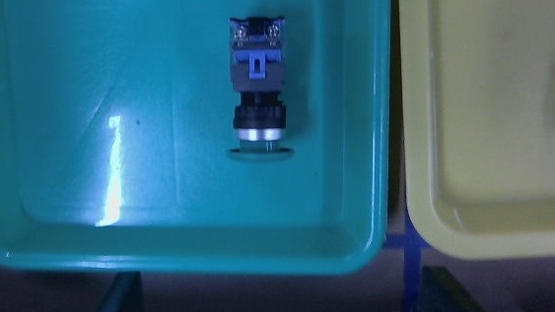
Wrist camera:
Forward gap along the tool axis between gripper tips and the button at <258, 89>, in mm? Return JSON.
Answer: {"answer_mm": 84}
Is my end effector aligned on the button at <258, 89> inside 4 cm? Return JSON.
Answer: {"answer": false}
